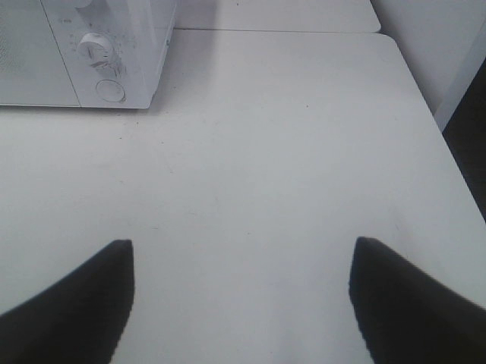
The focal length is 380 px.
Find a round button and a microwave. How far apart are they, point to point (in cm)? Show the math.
Round button: pixel (110, 90), depth ≈ 49.3 cm
Microwave: pixel (77, 53), depth ≈ 45.2 cm
Difference across the image ≈ 4.3 cm
Depth difference = 49.3 − 45.2 = 4.1 cm
Straight-line distance = √(difference across the image² + depth difference²) = √(4.3² + 4.1²) = 5.9 cm
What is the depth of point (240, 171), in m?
0.464
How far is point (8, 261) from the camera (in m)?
0.384
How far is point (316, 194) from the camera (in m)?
0.443
